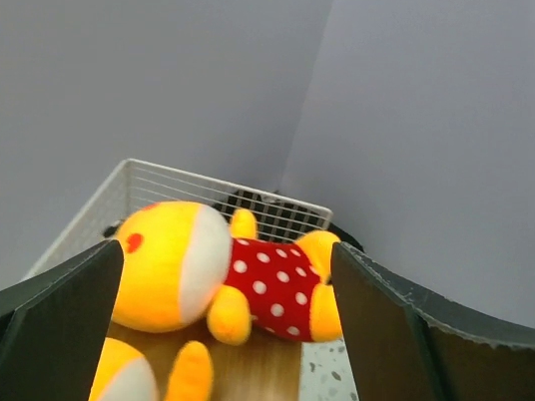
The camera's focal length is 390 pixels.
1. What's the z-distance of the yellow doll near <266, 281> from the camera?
280 mm
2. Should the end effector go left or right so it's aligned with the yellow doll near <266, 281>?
right
